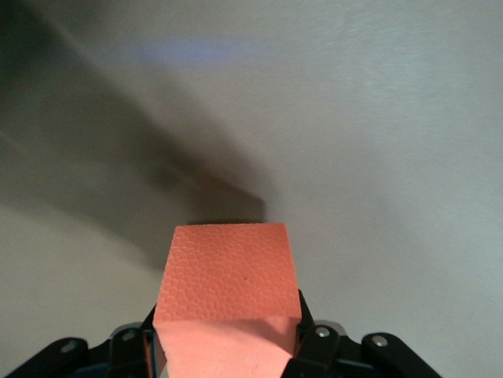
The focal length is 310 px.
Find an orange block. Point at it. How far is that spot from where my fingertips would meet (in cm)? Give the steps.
Where the fingertips would meet: at (233, 301), depth ~ 16.4 cm
Orange block: at (228, 315), depth ~ 11.6 cm
Ahead = object depth - fingertip depth = 11.6 - 16.4 = -4.8 cm
Right of the fingertips ~ 0.1 cm
Down from the fingertips ~ -1.2 cm
Distance = sqrt(ahead**2 + right**2 + down**2) = sqrt((-4.8)**2 + 0.1**2 + (-1.2)**2) = 4.9 cm
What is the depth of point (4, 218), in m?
0.172
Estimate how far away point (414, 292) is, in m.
0.229
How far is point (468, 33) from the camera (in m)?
0.130
